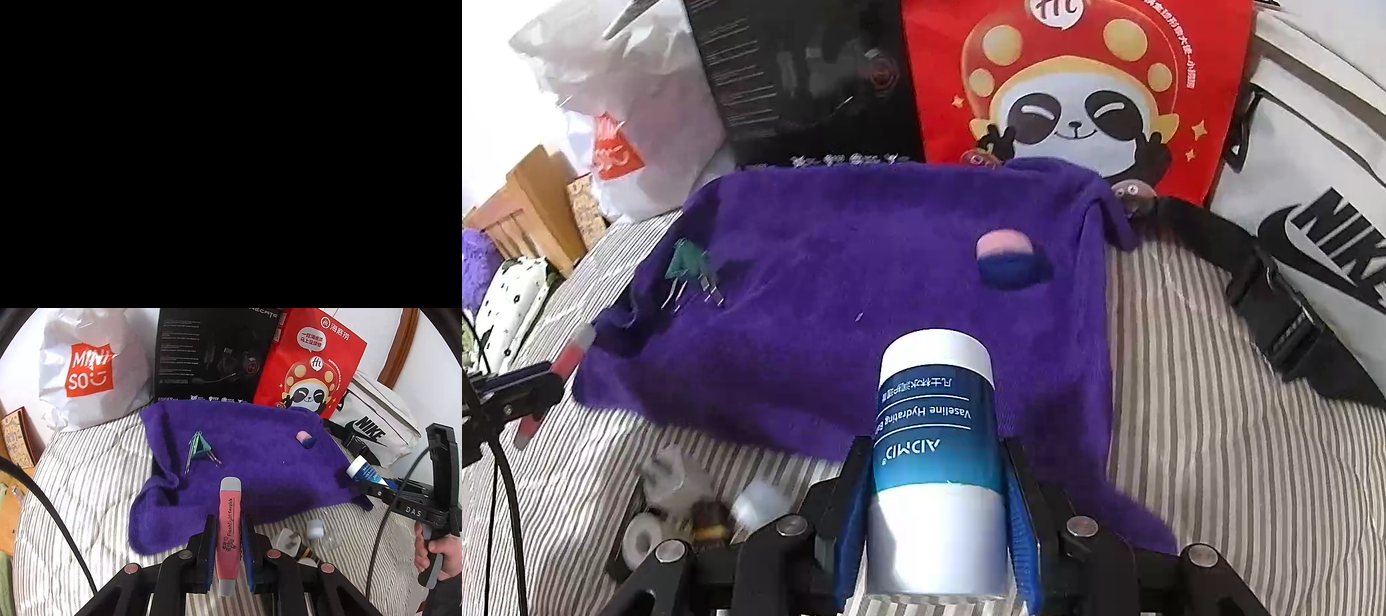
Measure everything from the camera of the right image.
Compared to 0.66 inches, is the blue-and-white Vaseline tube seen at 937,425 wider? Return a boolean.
true
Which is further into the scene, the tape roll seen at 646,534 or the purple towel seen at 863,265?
the purple towel
